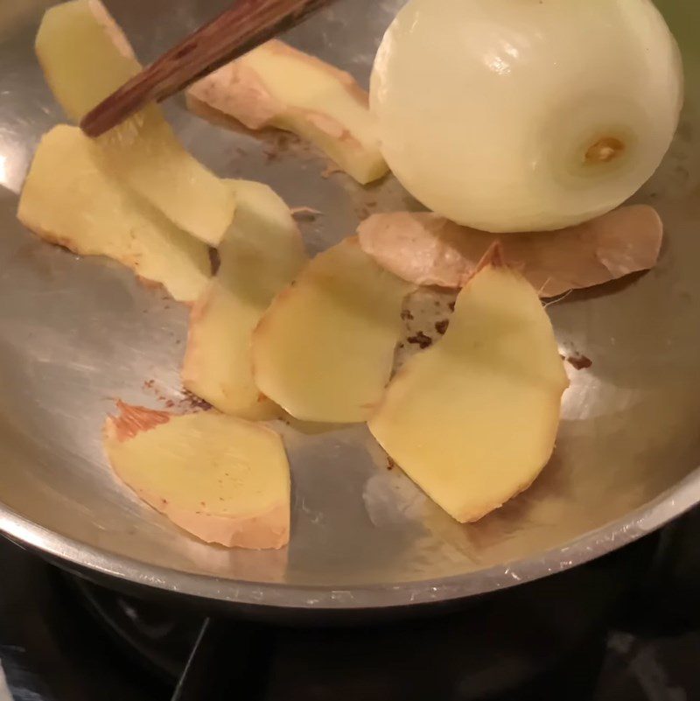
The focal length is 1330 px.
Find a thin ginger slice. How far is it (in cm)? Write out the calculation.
Position in the image: (521, 252)
Edges: (363, 249), (660, 249)
Span in the image = 660 - 363 = 297 px
Physical span ≈ 6.8 cm
Distance from the camera = focal length * physical span / span in the image = 1330 * 6.8 / 297 = 30.5 cm
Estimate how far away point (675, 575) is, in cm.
27.1
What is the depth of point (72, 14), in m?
0.297
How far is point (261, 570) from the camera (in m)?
0.258
